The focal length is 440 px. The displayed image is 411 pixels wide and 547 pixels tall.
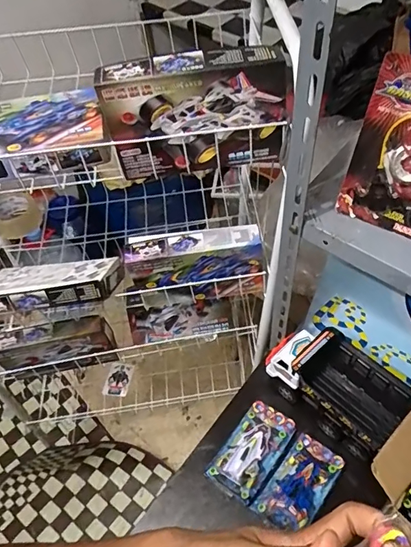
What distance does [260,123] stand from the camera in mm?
592

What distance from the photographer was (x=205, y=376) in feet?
5.469

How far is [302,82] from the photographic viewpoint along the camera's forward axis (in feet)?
1.537

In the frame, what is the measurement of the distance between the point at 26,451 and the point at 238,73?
1561 mm

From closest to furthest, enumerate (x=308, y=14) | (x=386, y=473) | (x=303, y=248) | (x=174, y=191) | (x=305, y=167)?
(x=308, y=14) < (x=305, y=167) < (x=386, y=473) < (x=174, y=191) < (x=303, y=248)

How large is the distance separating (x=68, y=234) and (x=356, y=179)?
0.742 m

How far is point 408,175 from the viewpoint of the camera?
0.521m

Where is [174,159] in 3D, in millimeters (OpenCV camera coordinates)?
(-40, -158, 624)

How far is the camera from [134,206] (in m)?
1.070

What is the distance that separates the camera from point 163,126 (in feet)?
1.934

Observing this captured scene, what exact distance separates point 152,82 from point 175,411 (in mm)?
1332

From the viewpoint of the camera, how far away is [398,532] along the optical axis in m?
0.246

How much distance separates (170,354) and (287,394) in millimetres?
887

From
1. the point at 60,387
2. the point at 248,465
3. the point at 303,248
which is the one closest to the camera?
the point at 248,465

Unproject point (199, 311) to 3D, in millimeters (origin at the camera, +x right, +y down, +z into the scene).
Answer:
(-11, 89, 1006)

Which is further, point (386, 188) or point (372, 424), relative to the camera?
point (372, 424)

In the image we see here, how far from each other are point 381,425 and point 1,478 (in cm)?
138.3

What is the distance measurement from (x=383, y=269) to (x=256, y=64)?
0.305 metres

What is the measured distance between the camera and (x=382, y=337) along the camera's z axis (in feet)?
2.851

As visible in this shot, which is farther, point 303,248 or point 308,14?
point 303,248

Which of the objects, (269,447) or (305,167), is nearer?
(305,167)

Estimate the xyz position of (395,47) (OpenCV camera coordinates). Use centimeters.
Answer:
(22.0, -26.1, 49.7)

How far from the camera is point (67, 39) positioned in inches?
33.43
